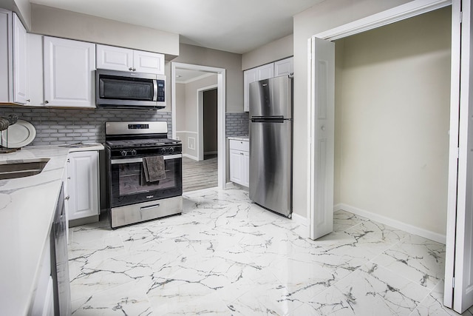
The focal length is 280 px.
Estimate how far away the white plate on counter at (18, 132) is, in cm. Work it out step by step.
Edges: (0, 133), (36, 133)
Real size ≈ 38.9 cm
Size in pixels = 36 - 0 = 36 px
Distance = focal length · real size / size in pixels = 280 · 38.9 / 36 = 302.6 cm
